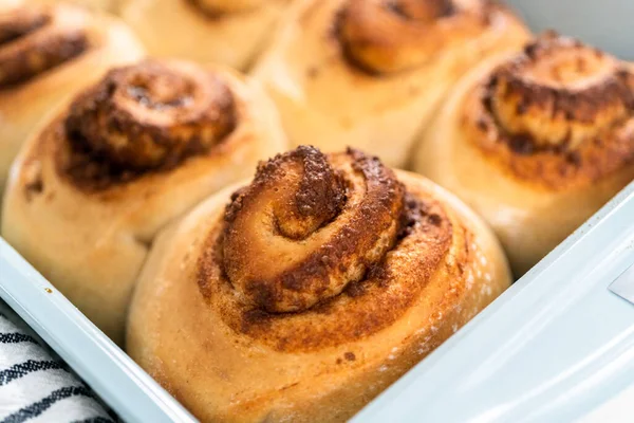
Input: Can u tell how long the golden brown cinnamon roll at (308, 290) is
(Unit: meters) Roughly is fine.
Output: 0.09
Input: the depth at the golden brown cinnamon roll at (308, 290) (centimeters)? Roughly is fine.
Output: 25
